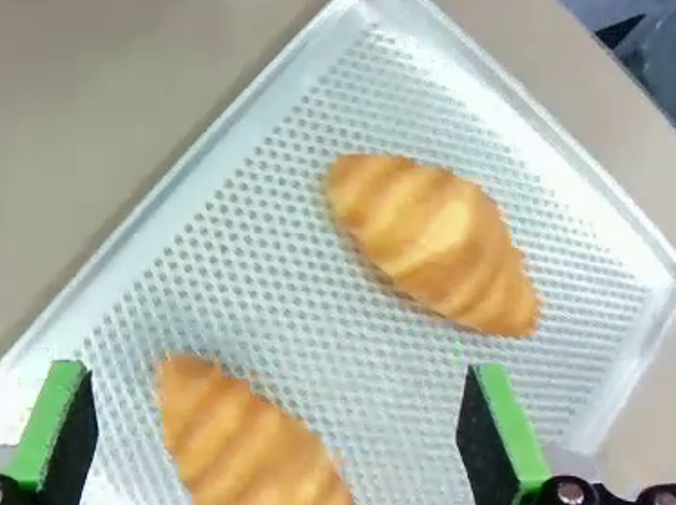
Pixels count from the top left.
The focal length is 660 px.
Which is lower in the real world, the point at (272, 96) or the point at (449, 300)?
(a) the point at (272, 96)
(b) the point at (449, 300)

(a)

